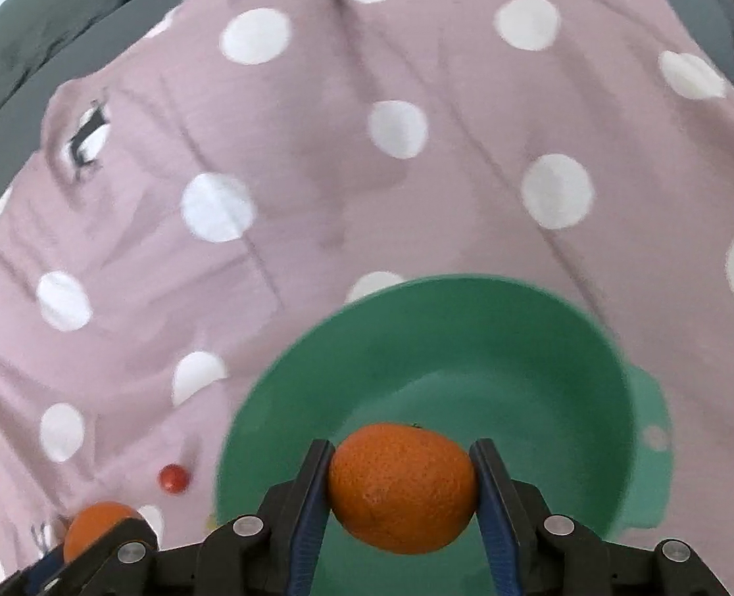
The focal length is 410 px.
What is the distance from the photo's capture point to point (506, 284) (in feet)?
0.707

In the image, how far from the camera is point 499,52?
1.099ft

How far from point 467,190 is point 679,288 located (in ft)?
0.700

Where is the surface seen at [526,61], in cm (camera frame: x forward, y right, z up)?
(32.4, 14.6, 23.5)

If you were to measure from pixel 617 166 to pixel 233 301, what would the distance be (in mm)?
376

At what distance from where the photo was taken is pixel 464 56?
1.146 feet

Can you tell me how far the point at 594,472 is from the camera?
0.540 ft

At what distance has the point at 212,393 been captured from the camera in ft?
1.127

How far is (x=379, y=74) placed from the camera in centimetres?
38.8

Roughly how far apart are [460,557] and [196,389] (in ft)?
1.030

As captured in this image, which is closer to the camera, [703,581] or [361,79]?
[703,581]

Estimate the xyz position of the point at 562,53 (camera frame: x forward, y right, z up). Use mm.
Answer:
(304, 176, 241)

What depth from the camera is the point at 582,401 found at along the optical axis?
186mm

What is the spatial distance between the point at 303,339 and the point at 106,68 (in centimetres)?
42.1

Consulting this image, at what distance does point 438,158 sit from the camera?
0.390 metres

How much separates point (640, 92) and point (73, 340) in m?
0.606

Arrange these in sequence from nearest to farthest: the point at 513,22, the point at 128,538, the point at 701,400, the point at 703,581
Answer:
the point at 703,581 < the point at 128,538 < the point at 701,400 < the point at 513,22

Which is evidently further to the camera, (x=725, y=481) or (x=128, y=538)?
(x=725, y=481)

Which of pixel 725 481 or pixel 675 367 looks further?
pixel 675 367

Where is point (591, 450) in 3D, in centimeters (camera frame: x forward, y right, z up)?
(17.2, 11.3, -7.5)

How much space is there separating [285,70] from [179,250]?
198 mm

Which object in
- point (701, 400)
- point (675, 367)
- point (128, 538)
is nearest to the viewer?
point (128, 538)

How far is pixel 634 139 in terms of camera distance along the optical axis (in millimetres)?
271
